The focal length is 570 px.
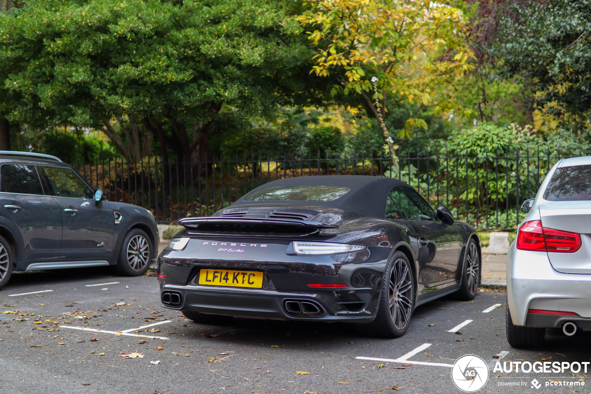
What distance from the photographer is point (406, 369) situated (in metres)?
3.81

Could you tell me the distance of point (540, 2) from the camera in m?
12.9

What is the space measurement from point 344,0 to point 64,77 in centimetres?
536

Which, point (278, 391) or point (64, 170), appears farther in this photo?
point (64, 170)

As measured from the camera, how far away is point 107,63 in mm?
10914

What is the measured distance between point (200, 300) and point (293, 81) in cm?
888

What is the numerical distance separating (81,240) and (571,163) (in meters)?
6.08

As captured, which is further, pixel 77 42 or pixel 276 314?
pixel 77 42

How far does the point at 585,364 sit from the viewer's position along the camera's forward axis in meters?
3.90

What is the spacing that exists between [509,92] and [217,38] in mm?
13311

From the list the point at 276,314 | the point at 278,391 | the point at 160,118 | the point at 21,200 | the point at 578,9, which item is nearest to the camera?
the point at 278,391

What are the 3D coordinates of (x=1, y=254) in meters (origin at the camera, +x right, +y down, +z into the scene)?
(-3.49, 0.68, 6.77)

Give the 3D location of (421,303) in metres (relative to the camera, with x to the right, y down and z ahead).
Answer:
(1.14, 0.96, 5.17)

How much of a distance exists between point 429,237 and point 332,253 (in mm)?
1632

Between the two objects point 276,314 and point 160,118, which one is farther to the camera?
point 160,118

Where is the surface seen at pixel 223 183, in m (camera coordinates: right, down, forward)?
(-1.70, -0.32, 13.38)

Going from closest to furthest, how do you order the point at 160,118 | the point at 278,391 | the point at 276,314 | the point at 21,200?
the point at 278,391 < the point at 276,314 < the point at 21,200 < the point at 160,118

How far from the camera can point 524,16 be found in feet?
36.1

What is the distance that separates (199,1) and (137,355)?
9098 mm

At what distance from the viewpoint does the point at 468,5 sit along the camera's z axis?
65.3ft

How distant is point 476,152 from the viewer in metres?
11.2

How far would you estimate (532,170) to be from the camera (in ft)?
36.2

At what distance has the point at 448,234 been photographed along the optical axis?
232 inches
